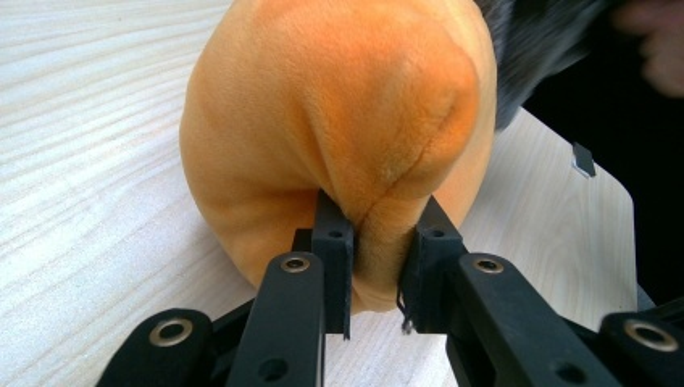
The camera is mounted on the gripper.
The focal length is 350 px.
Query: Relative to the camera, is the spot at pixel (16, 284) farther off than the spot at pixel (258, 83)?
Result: yep
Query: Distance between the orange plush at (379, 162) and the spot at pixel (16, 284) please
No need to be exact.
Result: approximately 13 centimeters
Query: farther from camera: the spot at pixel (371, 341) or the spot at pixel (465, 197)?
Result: the spot at pixel (371, 341)
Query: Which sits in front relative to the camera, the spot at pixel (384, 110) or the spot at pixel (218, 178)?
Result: the spot at pixel (384, 110)
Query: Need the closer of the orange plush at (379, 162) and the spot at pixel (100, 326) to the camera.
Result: the orange plush at (379, 162)
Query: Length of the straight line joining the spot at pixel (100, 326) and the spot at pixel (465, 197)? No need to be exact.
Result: approximately 13 centimeters
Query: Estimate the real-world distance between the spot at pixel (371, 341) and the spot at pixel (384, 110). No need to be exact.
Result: approximately 12 centimeters
